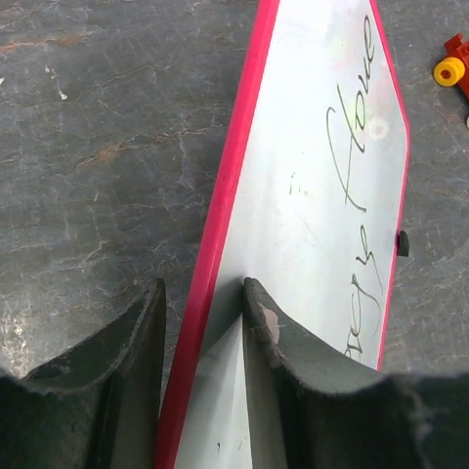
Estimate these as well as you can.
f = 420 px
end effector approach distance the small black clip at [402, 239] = 6 inches
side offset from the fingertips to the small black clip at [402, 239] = right by 7 inches
